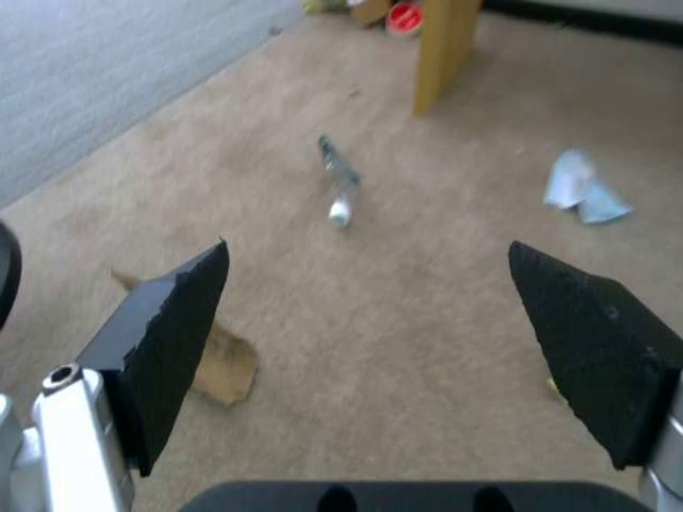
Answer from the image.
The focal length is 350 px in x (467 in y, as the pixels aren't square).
Out of the small tube at (340,178) and the point at (430,417), closest to the camera is the point at (430,417).
In the comparison between the crumpled tissue at (583,191) and the point at (379,90), the closer to the camera is the crumpled tissue at (583,191).
The point at (341,181) sits 0.598 m from the camera.
From the viewpoint, the point at (68,67) is farther than the point at (325,245) by approximately 0.466 m.
The distance separating the point at (502,94) and the small tube at (340,178) is roughly 0.502 m.
